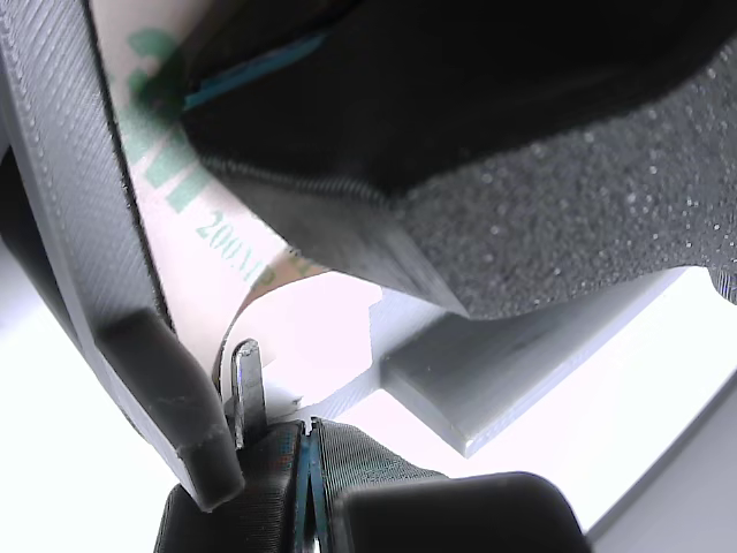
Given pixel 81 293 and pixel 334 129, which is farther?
pixel 81 293

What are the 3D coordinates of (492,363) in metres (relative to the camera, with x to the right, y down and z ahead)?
(0.019, 0.012, 0.134)

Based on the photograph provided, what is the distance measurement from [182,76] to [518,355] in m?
0.081

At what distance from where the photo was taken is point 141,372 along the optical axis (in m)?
0.084

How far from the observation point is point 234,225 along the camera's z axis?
94 millimetres

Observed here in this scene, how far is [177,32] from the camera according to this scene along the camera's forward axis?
0.239 feet

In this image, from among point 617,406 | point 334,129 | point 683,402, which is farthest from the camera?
point 683,402

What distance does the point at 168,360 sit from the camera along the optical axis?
8.6cm

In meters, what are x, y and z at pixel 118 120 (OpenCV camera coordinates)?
(-0.027, -0.018, 0.074)

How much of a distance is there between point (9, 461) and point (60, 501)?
2.3 cm

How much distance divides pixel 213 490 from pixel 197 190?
0.110 feet

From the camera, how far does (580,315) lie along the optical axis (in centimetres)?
14.3

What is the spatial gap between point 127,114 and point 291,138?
0.071 ft

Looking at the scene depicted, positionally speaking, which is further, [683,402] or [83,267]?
[683,402]

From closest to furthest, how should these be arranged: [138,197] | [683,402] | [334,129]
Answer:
[334,129], [138,197], [683,402]

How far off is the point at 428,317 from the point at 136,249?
6.4 cm

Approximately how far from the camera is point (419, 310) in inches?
5.31

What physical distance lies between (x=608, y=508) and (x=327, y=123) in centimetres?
59.8

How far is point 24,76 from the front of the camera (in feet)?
0.214

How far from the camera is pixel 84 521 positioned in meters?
0.183

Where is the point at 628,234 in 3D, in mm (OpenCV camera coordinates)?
(23, -6, 70)

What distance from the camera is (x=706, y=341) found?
517mm

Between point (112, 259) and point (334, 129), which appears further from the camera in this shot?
point (112, 259)
